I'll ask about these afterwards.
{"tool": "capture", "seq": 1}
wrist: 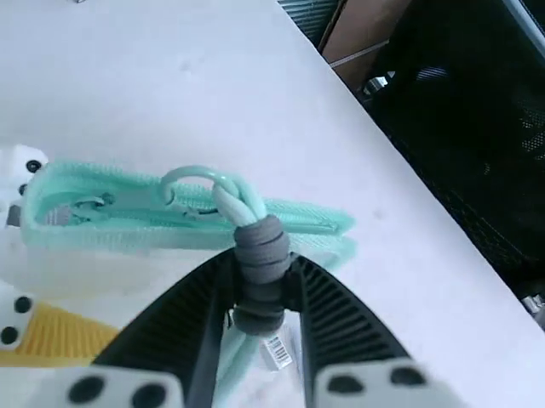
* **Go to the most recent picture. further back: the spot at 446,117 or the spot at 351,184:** The spot at 446,117.
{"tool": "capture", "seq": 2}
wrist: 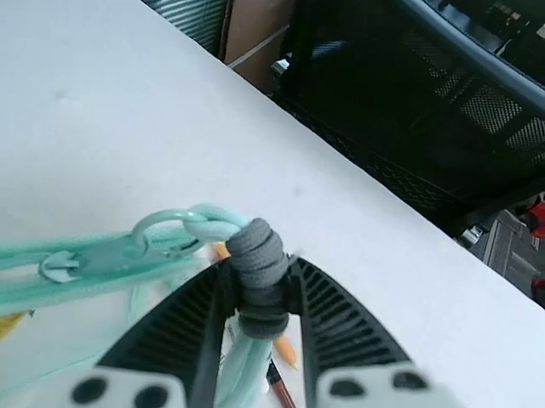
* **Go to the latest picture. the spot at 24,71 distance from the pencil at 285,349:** 39.3 cm.
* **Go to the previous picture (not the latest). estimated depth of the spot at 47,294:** 30.0 cm.
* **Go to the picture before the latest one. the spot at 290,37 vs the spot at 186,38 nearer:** The spot at 186,38.
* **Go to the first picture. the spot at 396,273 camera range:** 42.9 cm.
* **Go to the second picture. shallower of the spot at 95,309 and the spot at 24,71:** The spot at 95,309.
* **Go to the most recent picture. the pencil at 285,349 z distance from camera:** 34.8 cm.
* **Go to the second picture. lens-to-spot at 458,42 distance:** 42.2 cm.
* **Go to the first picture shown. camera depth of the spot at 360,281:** 40.5 cm.
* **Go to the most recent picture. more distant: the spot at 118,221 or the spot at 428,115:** The spot at 428,115.
